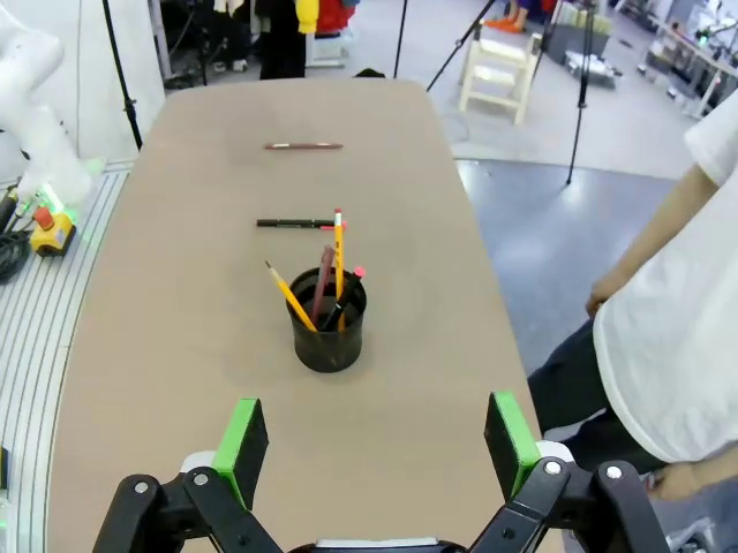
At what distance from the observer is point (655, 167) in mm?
2533

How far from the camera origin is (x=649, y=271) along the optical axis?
0.55m

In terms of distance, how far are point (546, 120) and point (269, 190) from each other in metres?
2.70

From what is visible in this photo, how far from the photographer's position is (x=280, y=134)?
75.0cm

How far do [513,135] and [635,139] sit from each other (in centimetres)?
121.8

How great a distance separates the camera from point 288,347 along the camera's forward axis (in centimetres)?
50.1

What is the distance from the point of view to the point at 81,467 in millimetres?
382

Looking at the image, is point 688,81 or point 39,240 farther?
point 688,81

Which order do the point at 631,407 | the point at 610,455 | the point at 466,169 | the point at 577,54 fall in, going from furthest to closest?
the point at 577,54
the point at 466,169
the point at 610,455
the point at 631,407

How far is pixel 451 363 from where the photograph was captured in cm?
50.3

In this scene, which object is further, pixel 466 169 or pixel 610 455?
pixel 466 169

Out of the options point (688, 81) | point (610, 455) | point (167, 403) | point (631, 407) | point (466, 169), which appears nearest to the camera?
point (167, 403)

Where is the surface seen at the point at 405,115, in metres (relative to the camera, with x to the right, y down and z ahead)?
(0.075, -0.358, 0.813)

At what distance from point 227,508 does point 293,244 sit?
52.5cm

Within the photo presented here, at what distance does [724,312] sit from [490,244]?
156.7 centimetres

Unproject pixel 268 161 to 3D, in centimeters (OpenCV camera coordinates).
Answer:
(-17.7, -22.4, 70.1)

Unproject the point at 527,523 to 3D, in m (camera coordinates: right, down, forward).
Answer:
(0.036, 0.054, 0.081)

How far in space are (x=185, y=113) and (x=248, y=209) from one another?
1.187 feet

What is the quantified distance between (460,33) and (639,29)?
4.56 meters

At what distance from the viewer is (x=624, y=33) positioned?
4.87 meters

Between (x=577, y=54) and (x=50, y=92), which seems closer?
(x=50, y=92)

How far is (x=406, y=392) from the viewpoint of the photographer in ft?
1.57

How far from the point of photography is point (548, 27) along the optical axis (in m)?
3.00
